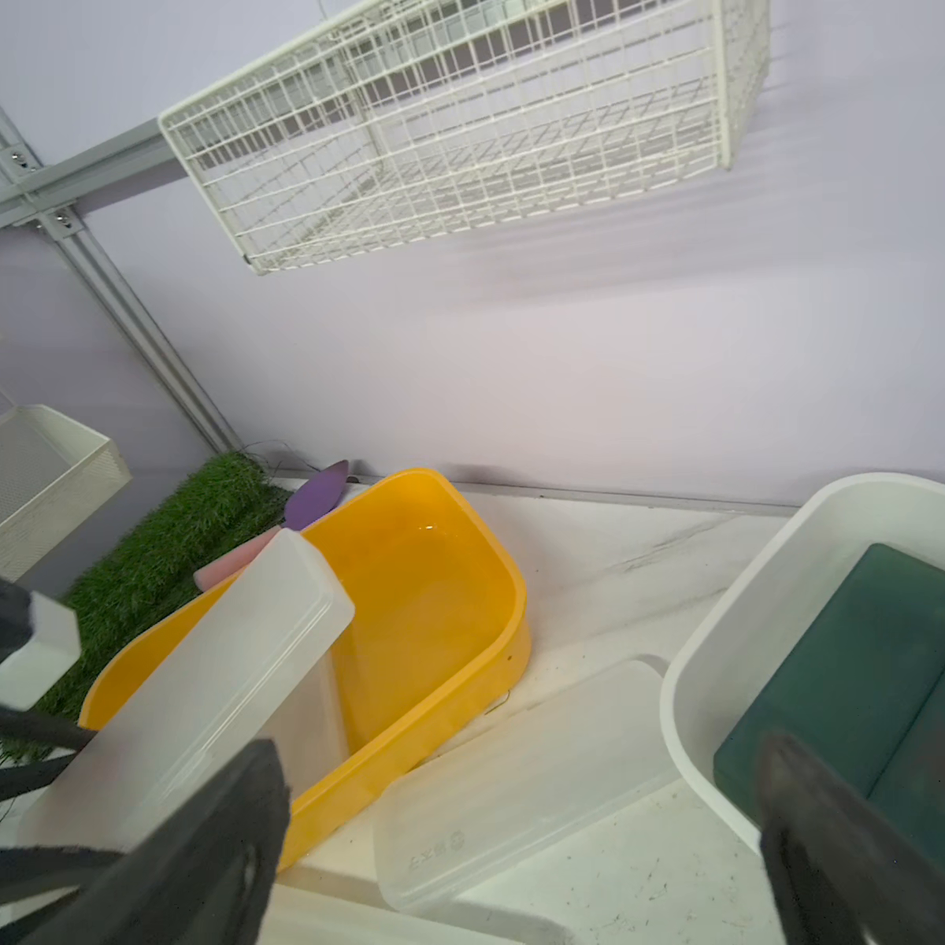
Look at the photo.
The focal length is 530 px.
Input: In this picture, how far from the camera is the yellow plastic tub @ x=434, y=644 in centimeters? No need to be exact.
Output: 46 centimetres
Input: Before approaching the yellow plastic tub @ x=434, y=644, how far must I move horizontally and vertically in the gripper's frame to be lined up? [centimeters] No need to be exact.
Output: left: 7 centimetres, down: 25 centimetres
